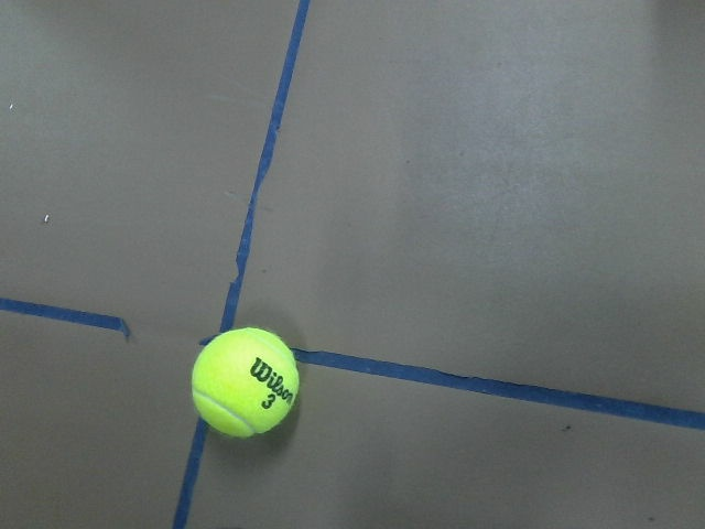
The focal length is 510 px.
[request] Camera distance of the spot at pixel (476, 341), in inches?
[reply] 13.6in
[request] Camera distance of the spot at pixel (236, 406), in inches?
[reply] 12.0in
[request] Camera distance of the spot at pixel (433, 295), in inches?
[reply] 14.2in
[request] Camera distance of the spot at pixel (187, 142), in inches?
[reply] 17.3in
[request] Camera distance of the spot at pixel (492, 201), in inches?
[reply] 14.5in
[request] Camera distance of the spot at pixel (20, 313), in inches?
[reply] 17.0in
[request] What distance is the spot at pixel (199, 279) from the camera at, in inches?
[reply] 15.8in
